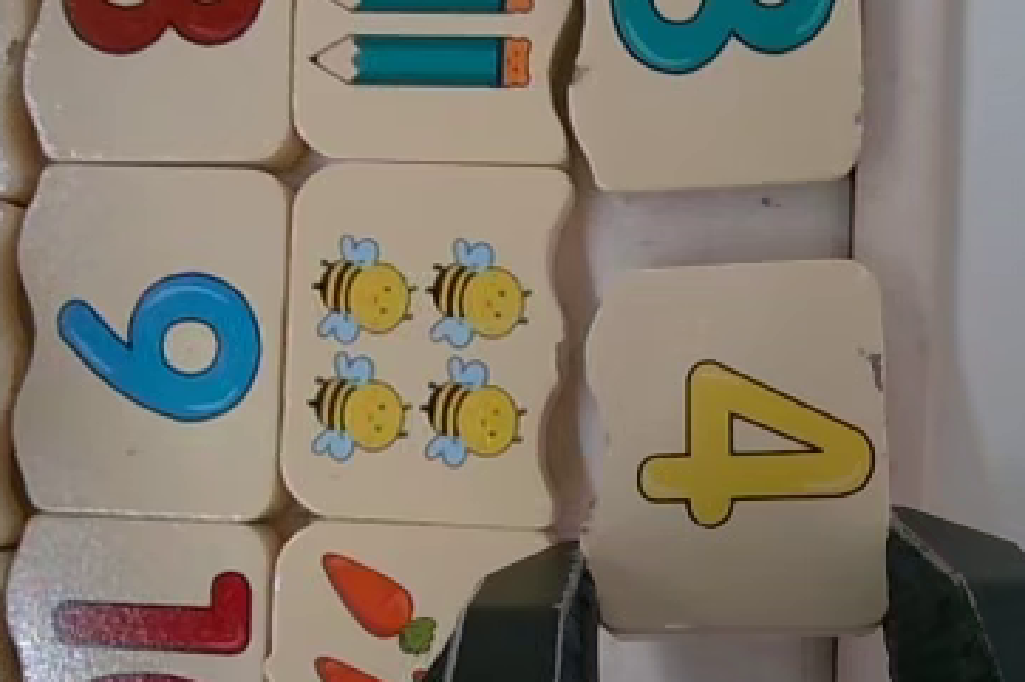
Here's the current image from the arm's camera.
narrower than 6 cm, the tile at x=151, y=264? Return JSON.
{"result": true}
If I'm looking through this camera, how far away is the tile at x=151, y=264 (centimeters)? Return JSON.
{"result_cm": 11.0}
